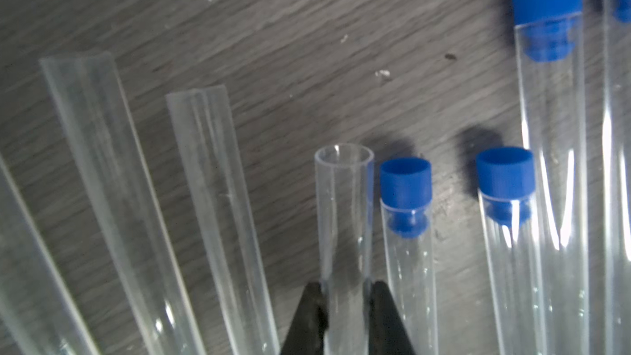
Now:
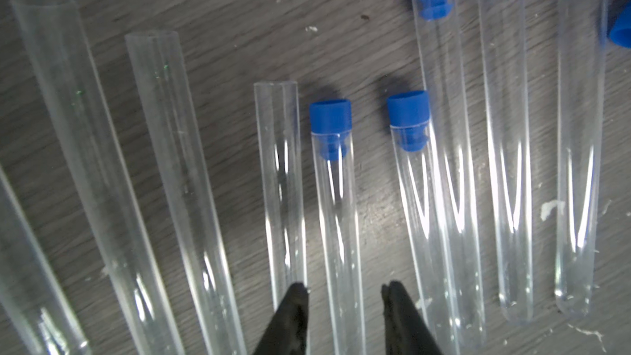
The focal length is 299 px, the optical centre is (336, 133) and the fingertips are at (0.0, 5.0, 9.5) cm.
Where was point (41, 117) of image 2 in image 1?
[77, 179]
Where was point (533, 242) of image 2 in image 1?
out of view
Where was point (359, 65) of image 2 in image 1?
[440, 115]
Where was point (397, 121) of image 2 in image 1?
[490, 190]
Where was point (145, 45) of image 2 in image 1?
[187, 100]
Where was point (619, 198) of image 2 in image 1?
out of view
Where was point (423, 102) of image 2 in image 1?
[525, 172]
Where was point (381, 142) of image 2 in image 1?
[465, 206]
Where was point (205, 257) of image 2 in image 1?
[253, 330]
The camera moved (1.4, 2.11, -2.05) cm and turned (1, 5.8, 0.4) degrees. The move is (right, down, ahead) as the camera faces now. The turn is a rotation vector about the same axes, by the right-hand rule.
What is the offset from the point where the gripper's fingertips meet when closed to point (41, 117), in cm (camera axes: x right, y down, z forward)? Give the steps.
Same point in image 1: (77, 179)
Lens distortion: small
With the camera's turn undone = (77, 179) rotated by (-1, -5.8, -0.4) degrees = (18, 191)
Parallax in y = 191 - 117 = 74 px
Pixels from centre = 191 - 133 = 58 px
Depth = (focal length * move down - pixels from centre * move ahead) / parallax = (299 * 2.11 - 58 * (-2.05)) / 74 = (630.89 - (-118.9)) / 74 = 749.79 / 74 = 10.1 cm
Right of the camera = (x - centre x) * depth / focal length = (41 - 336) * 10.1 / 299 = -10.0 cm
Down from the camera = (y - centre y) * depth / focal length = (117 - 133) * 10.1 / 299 = -0.5 cm
Offset = (right, down, depth) - fingertips = (-10.0, -0.5, 10.1) - (0.0, 5.0, 9.5) = (-10.0, -5.5, 0.6) cm
Would the fingertips close on that exact spot? no
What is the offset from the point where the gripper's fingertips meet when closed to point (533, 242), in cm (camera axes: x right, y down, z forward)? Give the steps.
Same point in image 1: out of view, so can't triangulate
Depth: about 14.4 cm
Right of the camera: about 9.5 cm
Down from the camera: about 4.9 cm
Offset = (right, down, depth) - fingertips = (9.5, 4.9, 14.4) - (0.0, 5.0, 9.5) = (9.5, -0.1, 4.9) cm
Would the fingertips close on that exact spot? no
